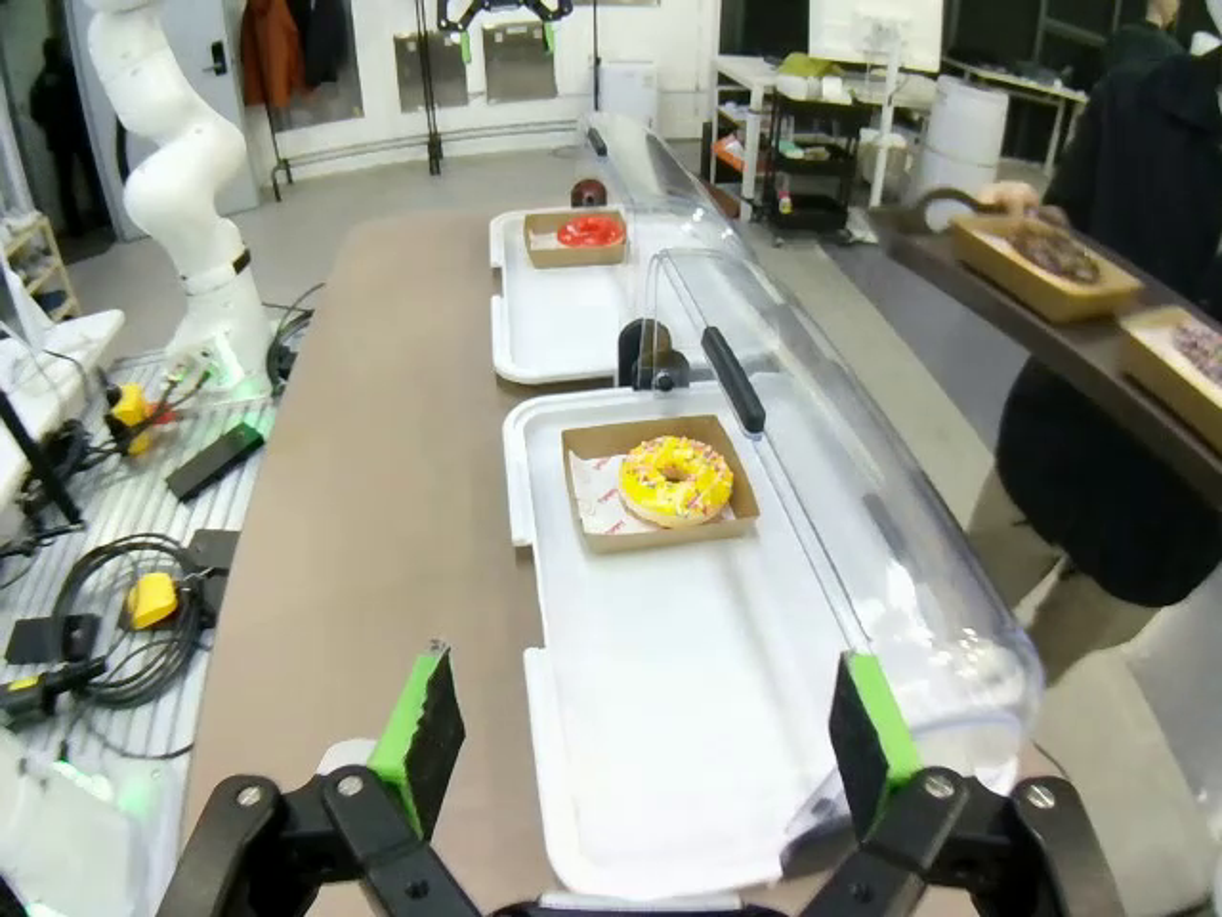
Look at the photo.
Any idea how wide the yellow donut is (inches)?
3.6 inches

